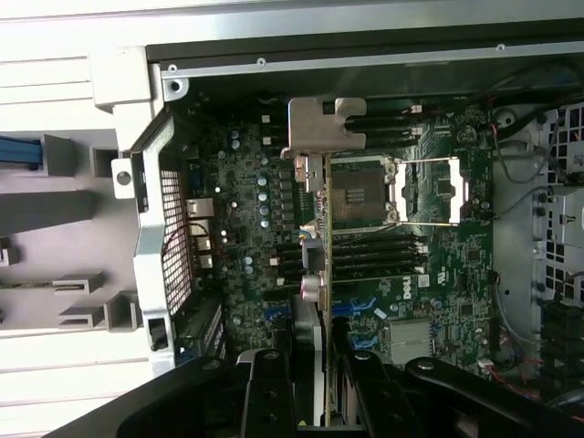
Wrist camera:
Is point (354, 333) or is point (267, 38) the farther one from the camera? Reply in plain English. It's point (354, 333).
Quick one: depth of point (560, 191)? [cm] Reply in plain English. Point (560, 191) sits about 29.7 cm away.
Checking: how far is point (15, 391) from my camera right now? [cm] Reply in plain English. Maybe 39.6 cm.
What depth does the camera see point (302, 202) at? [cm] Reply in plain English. Maybe 35.9 cm.
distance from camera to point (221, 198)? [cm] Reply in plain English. Close to 35.7 cm.
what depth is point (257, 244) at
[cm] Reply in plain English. Close to 36.3 cm.
